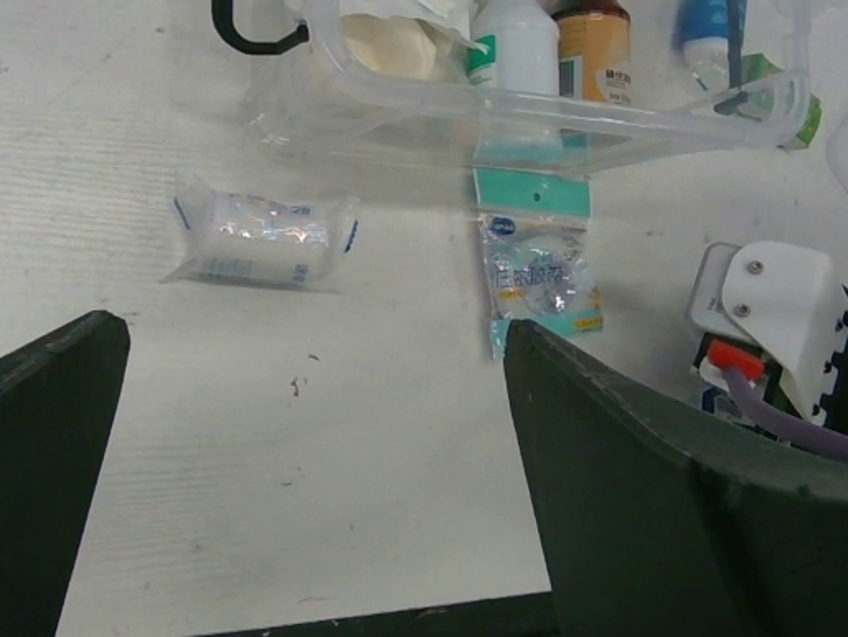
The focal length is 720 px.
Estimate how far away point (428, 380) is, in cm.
35.8
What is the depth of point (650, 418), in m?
0.089
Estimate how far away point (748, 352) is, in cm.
28.4
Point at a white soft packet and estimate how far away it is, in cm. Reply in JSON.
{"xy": [264, 241], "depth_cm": 30.3}
